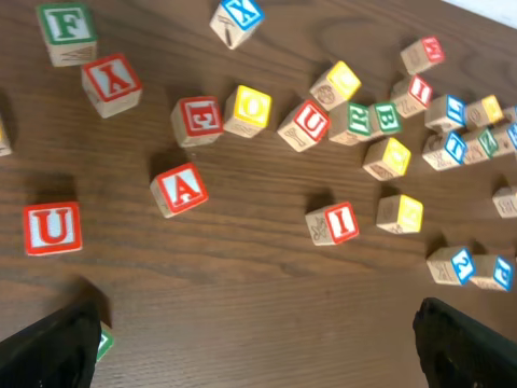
- Hit the cube at (52,219) from its left side, as seen in the image: would it move toward the picture's middle?
Options: no | yes
- yes
- A curtain drawn across the picture starting from the right side would cover which first, the yellow block at (253,101) or the cube at (52,219)?
Options: the yellow block | the cube
- the yellow block
